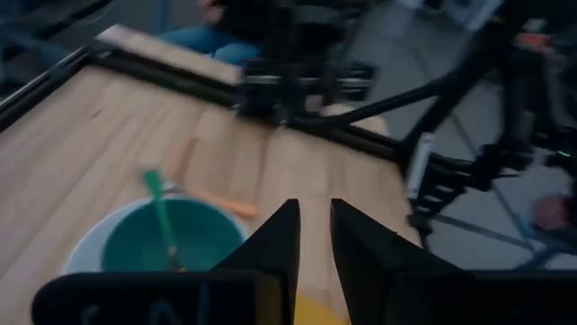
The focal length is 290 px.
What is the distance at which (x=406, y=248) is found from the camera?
68 mm

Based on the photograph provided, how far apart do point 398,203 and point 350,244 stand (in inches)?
23.61

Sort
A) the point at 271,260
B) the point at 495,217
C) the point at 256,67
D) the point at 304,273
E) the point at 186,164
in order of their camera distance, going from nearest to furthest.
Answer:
the point at 271,260 < the point at 256,67 < the point at 304,273 < the point at 186,164 < the point at 495,217

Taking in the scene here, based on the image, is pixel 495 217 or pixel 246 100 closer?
pixel 246 100

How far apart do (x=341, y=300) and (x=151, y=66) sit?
2.002ft

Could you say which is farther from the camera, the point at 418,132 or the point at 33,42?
the point at 33,42

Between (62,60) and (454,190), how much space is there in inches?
37.30

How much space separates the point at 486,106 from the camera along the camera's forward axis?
3.591m

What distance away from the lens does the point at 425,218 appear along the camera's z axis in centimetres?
62.6

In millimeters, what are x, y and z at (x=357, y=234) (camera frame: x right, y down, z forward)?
(18, 18, 76)

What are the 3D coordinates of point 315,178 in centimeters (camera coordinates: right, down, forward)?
(5.2, 2.6, 60.1)

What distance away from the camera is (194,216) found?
0.374 meters

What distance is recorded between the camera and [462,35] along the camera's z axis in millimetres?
5375

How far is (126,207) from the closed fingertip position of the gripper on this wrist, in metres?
0.367

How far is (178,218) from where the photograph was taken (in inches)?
14.59

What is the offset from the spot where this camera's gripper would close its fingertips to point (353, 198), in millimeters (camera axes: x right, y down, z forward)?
(120, 48, 490)

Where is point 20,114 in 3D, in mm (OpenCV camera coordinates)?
(-433, -82, 463)

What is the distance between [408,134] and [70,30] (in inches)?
90.17

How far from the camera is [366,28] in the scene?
14.486 feet

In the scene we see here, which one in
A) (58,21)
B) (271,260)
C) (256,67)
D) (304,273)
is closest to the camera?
(271,260)

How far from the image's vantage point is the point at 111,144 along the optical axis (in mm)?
484

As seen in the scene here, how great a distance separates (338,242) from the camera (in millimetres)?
94

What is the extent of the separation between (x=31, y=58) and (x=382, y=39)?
411.2 cm

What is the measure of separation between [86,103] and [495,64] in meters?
0.765

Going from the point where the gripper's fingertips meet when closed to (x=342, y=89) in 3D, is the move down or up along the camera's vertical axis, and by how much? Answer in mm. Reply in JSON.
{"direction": "up", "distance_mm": 128}

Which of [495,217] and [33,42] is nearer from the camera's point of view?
[495,217]

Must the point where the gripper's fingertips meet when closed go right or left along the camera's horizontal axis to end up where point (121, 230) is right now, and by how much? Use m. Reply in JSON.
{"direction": "left", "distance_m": 0.199}
